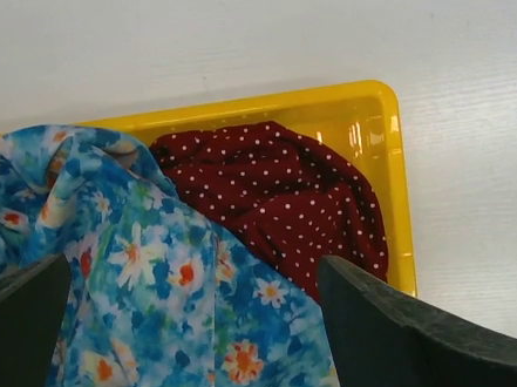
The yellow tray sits 33.3 cm from the camera.
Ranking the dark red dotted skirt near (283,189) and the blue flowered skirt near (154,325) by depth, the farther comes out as the dark red dotted skirt.
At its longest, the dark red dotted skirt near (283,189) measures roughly 17.5 cm.
